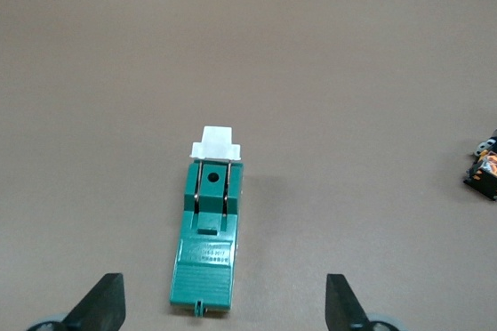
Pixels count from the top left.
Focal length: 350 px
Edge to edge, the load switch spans 4.2 centimeters.
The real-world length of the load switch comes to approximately 14.0 centimeters.
